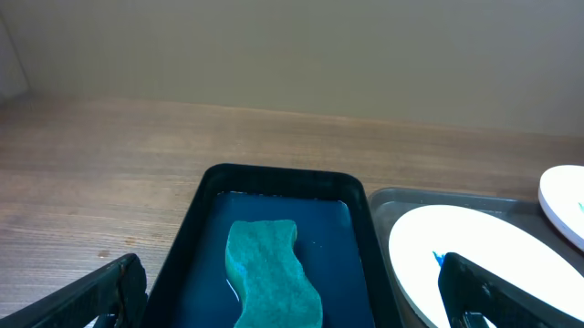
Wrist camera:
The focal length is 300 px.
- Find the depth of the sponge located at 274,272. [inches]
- 9.8in
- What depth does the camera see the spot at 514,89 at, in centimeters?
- 58.0cm
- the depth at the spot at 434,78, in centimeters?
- 57.0cm
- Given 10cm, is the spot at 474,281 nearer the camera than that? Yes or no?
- yes
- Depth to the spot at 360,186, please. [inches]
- 13.5in
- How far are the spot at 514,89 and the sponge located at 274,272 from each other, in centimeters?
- 61.1cm
